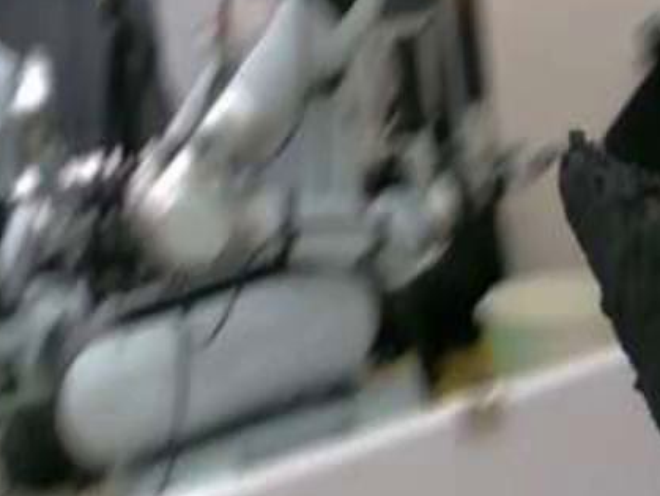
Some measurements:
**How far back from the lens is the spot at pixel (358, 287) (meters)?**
1.28

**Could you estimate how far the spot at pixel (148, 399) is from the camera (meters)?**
1.15

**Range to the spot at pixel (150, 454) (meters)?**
1.16

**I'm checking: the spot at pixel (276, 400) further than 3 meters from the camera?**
no

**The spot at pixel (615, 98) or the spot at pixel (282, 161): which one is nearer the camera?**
spot at pixel (282, 161)

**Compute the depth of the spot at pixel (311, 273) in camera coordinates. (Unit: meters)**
1.24

